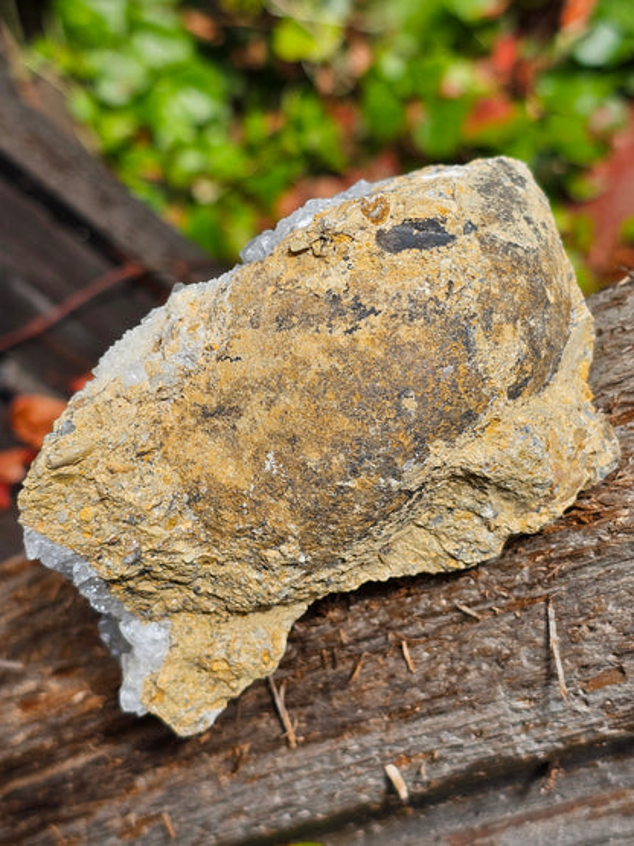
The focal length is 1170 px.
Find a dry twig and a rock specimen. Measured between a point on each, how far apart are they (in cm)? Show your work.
Dry twig: pixel (557, 650), depth ≈ 22.0 cm
Rock specimen: pixel (322, 429), depth ≈ 18.8 cm
Difference in the image plane ≈ 6.1 cm
Depth difference = 22.0 − 18.8 = 3.2 cm
Distance = √(difference in the image plane² + depth difference²) = √(6.1² + 3.2²) = 6.9 cm
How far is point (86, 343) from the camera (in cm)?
32.5
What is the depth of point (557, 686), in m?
0.221
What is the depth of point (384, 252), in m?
0.188
